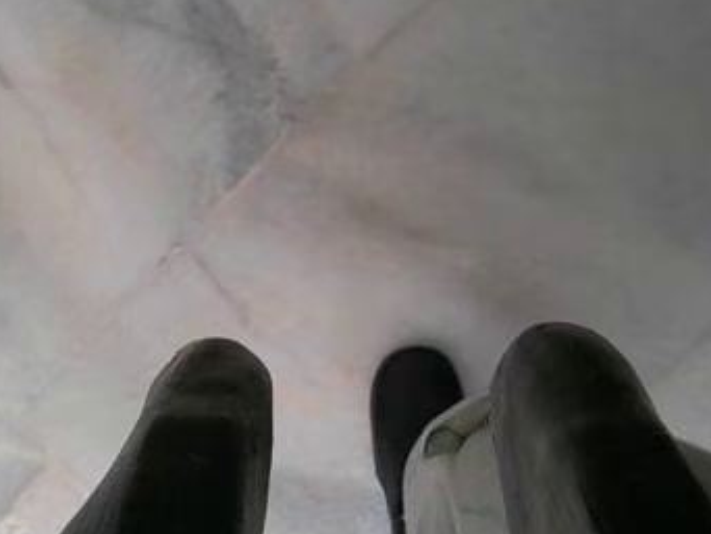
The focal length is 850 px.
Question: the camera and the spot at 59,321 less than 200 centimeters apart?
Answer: Yes.

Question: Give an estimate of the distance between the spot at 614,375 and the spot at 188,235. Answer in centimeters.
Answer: 56.2 centimeters.

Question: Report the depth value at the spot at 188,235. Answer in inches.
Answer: 25.0 inches.

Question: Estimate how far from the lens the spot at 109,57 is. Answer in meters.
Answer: 0.636 meters.

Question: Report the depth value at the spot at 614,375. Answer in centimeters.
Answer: 9.5 centimeters.

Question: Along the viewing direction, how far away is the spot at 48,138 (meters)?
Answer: 0.636 meters.

